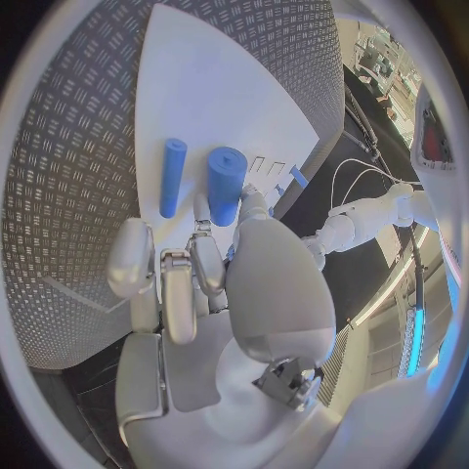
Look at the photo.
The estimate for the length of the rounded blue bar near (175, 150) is two inches.
